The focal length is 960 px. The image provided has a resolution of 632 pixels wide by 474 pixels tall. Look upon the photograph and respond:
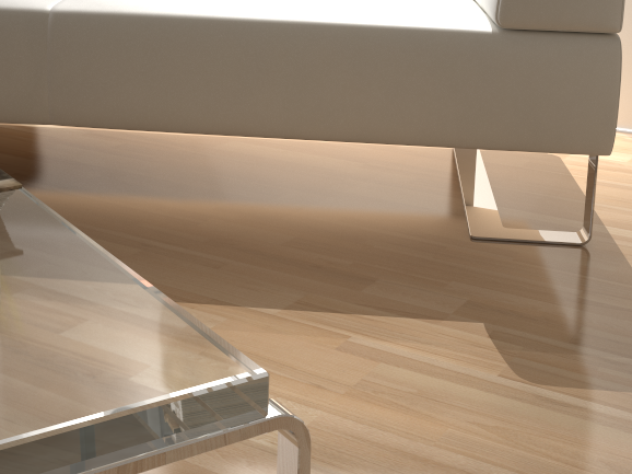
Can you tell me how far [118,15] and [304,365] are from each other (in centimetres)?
64

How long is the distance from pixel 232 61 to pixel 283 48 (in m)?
0.08

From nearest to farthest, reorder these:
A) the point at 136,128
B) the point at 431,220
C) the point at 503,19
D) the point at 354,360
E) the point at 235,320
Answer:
the point at 354,360, the point at 235,320, the point at 503,19, the point at 136,128, the point at 431,220

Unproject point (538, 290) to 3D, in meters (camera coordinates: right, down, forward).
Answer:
(0.33, 0.08, 1.44)

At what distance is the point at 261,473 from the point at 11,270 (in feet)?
1.13

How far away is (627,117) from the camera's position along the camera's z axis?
255 centimetres

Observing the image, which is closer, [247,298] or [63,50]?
[247,298]

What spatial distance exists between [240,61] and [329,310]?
0.40 meters

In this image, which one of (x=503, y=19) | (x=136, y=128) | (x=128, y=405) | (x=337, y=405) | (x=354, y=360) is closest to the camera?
(x=128, y=405)

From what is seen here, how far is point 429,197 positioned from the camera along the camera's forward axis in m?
1.89

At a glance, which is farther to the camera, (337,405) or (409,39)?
(409,39)

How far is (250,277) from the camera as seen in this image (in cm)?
145

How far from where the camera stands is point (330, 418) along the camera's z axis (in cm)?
106

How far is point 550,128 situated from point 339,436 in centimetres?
64

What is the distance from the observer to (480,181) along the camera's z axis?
2.01 metres

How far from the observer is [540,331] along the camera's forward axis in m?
1.30

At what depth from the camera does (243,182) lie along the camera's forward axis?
6.42ft

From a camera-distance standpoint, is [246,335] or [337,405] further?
[246,335]

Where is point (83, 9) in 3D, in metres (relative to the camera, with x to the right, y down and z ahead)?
(-0.37, -0.36, 1.47)

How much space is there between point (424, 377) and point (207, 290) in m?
0.38

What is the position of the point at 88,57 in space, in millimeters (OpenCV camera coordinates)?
(-357, -279, 1475)

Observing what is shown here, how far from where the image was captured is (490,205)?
1838 mm

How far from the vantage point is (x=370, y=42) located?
4.68 ft
